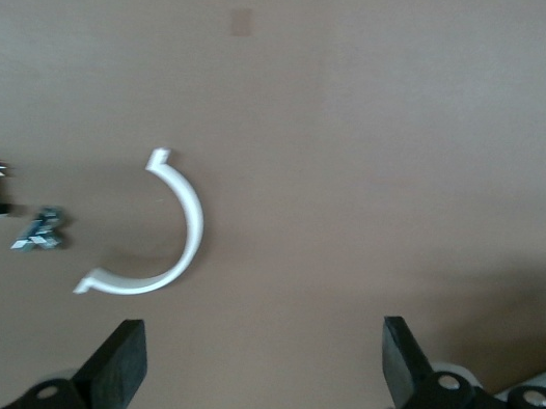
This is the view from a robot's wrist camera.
fingertip approach offset of the white curved strip - 0.296 meters
lateral correction for the white curved strip - Left
